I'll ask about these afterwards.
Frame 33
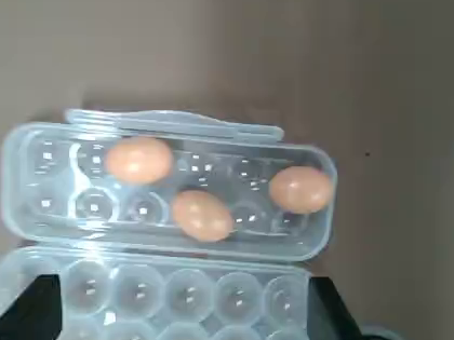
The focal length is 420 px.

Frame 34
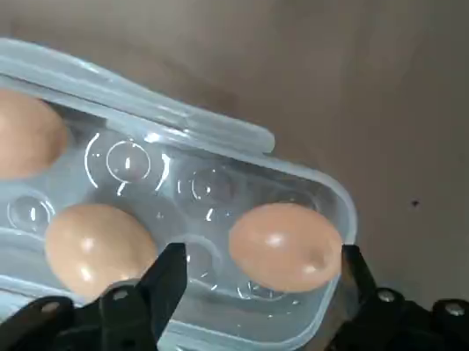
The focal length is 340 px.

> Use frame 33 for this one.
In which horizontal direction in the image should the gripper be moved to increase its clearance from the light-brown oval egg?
Right.
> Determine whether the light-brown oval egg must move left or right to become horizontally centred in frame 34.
Right.
